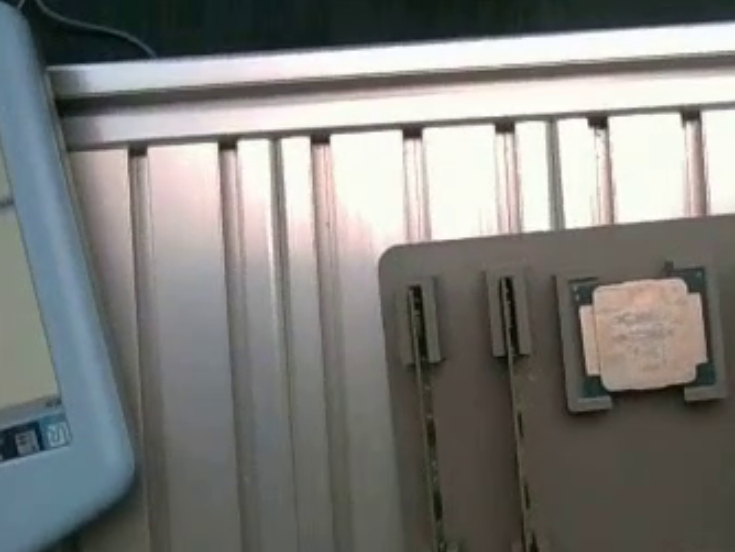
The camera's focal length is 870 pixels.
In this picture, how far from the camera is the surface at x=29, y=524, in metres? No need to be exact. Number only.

0.35

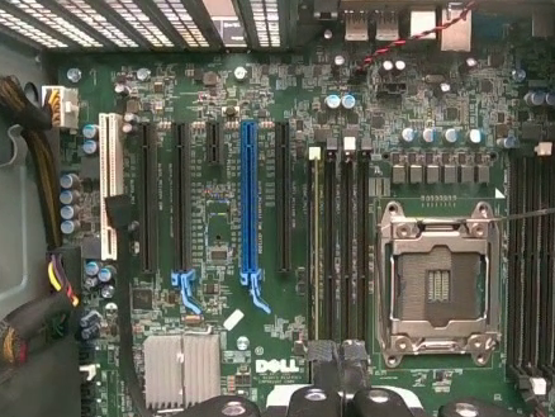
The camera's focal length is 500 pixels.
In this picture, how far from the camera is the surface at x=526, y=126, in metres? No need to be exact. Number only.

0.29

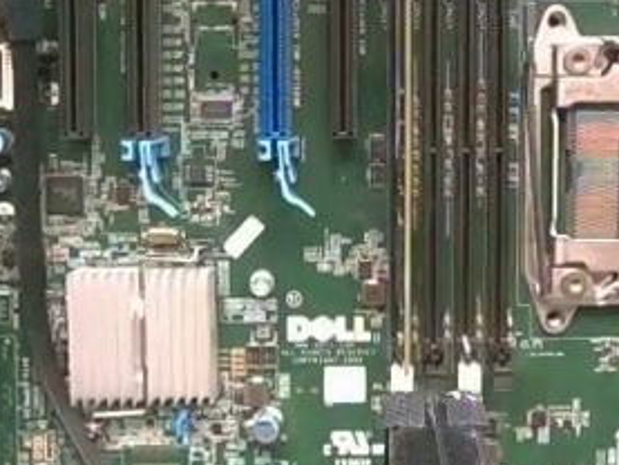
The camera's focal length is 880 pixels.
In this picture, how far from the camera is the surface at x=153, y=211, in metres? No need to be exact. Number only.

0.28

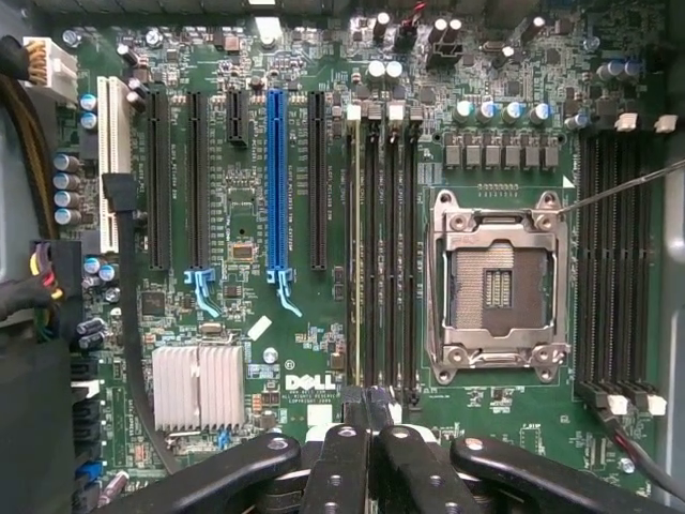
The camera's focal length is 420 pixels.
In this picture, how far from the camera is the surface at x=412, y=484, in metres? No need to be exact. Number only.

0.08

